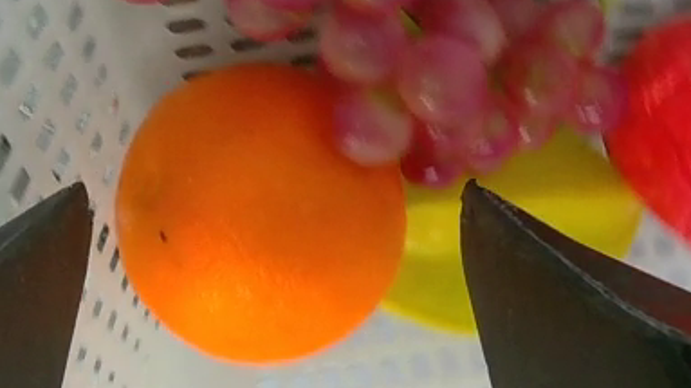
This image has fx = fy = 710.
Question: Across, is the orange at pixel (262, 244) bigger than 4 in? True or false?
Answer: False.

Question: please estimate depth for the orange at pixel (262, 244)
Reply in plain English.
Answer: Seen from the camera, the orange at pixel (262, 244) lies at a depth of 15.5 cm.

